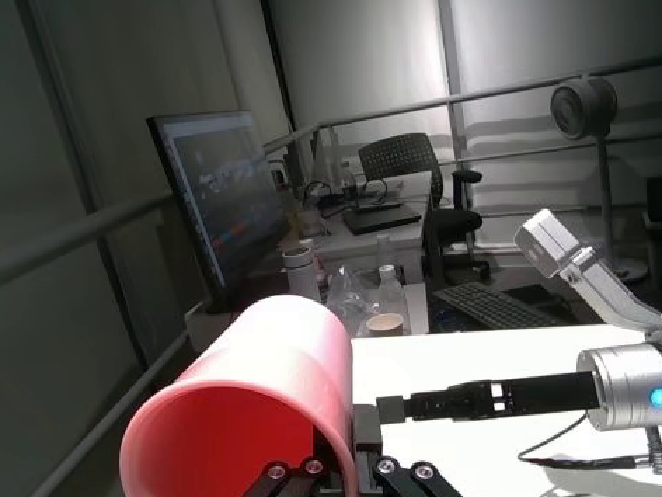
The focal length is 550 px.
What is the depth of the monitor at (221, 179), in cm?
122.9
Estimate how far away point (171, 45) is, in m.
1.958
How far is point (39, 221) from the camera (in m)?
1.194
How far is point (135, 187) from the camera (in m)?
1.589
